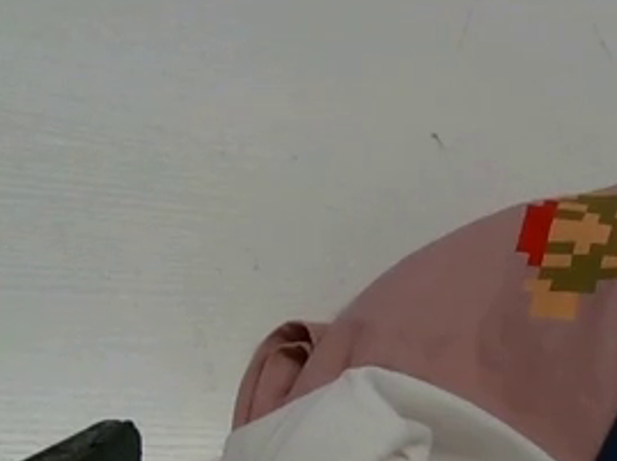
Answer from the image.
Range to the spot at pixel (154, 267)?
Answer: 41.1 cm
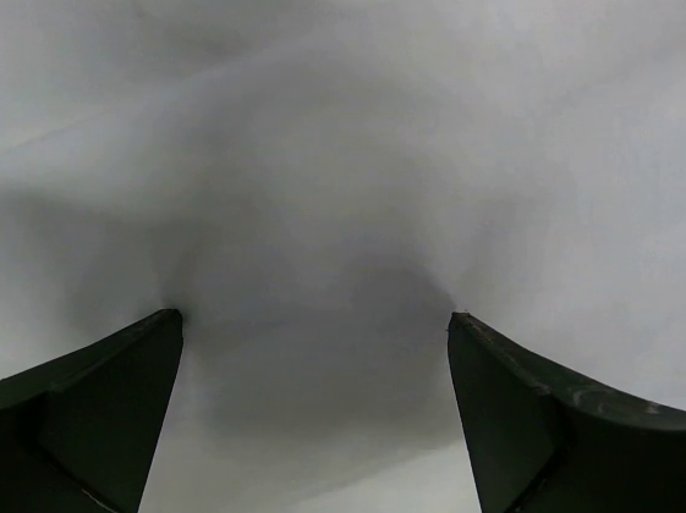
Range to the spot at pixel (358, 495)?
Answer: 20.8 cm
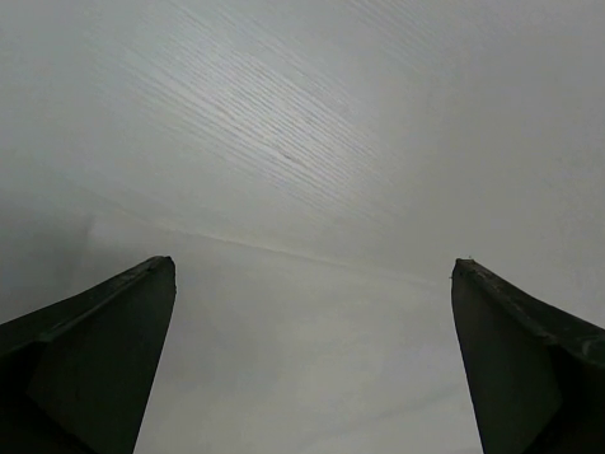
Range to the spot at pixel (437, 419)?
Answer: 39.2 cm
